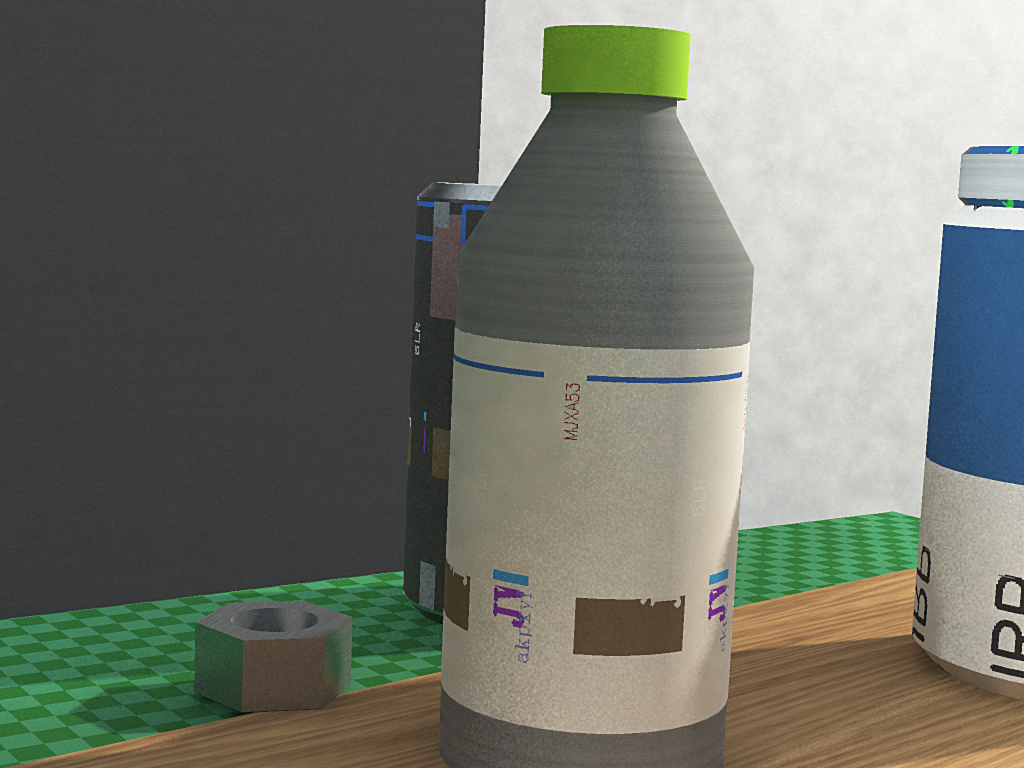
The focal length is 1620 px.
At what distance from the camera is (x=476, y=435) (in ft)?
1.067

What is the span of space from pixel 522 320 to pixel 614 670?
71 millimetres

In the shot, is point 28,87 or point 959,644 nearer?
point 959,644

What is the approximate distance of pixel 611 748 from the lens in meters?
0.320

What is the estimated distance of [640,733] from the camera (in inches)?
12.65

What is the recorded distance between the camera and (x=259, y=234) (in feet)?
2.693

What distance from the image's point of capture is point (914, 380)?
3.170 m

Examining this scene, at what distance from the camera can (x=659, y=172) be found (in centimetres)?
31.8

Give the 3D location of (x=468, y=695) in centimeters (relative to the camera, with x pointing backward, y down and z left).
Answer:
(-33.1, 6.4, 0.9)

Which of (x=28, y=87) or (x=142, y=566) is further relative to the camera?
(x=142, y=566)

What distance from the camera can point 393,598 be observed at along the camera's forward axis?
1.569 ft

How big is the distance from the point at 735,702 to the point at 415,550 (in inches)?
4.24

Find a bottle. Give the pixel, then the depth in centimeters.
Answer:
(597,432), 31.2 centimeters

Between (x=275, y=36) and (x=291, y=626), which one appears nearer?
(x=291, y=626)

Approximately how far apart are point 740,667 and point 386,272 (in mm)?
484

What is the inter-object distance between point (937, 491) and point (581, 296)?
0.492 feet

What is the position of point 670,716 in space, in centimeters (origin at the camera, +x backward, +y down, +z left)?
(-32.4, 6.6, -3.2)

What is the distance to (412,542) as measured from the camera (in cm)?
45.6
